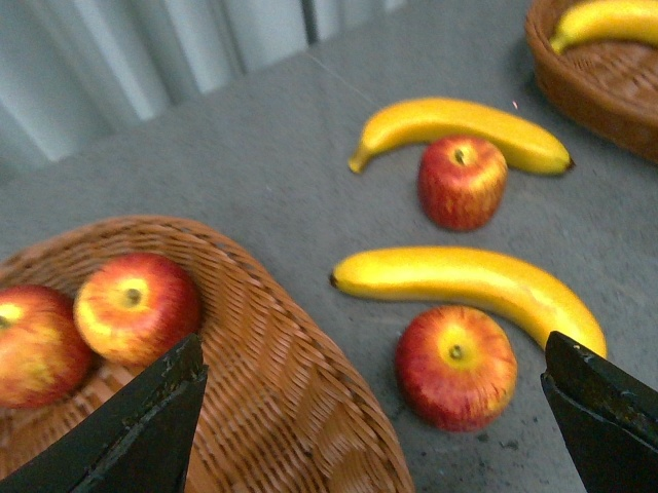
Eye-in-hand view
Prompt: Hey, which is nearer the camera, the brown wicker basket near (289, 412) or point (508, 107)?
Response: The brown wicker basket near (289, 412) is in front.

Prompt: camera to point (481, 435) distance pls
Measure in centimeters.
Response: It's roughly 25.1 centimeters from the lens.

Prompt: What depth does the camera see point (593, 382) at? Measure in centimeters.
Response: Around 8.1 centimeters.

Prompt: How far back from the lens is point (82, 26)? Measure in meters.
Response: Close to 0.413 meters.

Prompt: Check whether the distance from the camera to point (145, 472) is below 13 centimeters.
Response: yes

